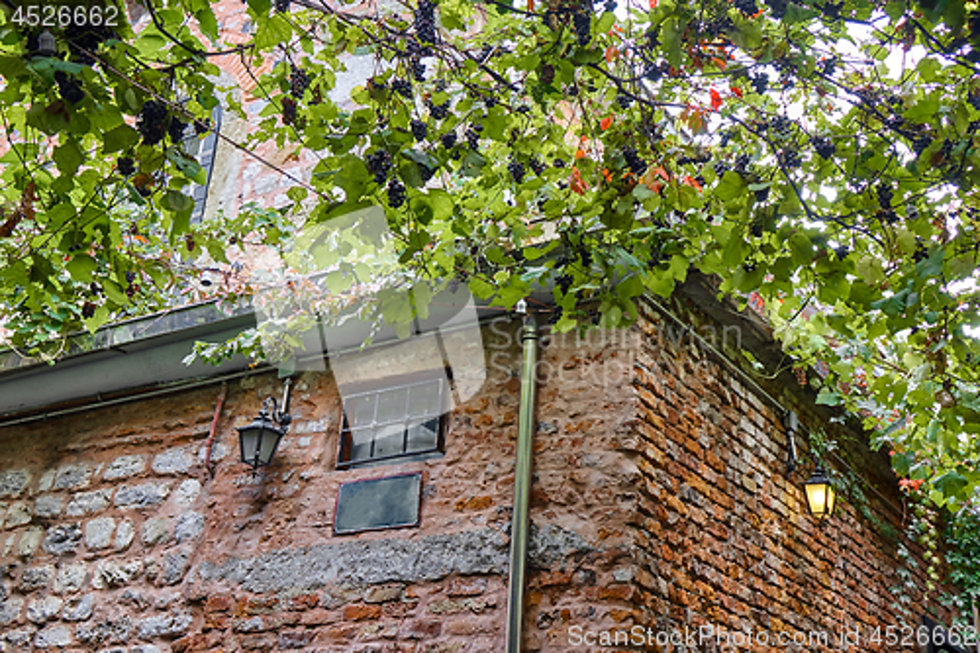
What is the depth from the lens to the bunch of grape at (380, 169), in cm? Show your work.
Edges: (380, 149), (380, 184)
Physical span across the view ≈ 10.4 cm
Span in the image = 184 - 149 = 35 px
Focal length ≈ 760 px
Depth = focal length · physical span / span in the image = 760 · 10.4 / 35 = 225.8 cm
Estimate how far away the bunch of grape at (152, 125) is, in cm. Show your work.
Edges: (155, 101), (148, 145)
Physical span across the view ≈ 12.8 cm
Span in the image = √((155 - 148)² + (145 - 101)²) = 45 px
Depth = focal length · physical span / span in the image = 760 · 12.8 / 45 = 216.2 cm
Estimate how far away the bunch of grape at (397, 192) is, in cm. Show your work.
Edges: (396, 179), (396, 208)
Physical span across the view ≈ 9.0 cm
Span in the image = 208 - 179 = 29 px
Depth = focal length · physical span / span in the image = 760 · 9.0 / 29 = 235.9 cm
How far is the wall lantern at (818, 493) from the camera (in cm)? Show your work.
Edges: (815, 467), (828, 517)
Physical span across the view ≈ 32.6 cm
Span in the image = √((828 - 815)² + (517 - 467)²) = 52 px
Depth = focal length · physical span / span in the image = 760 · 32.6 / 52 = 476.5 cm
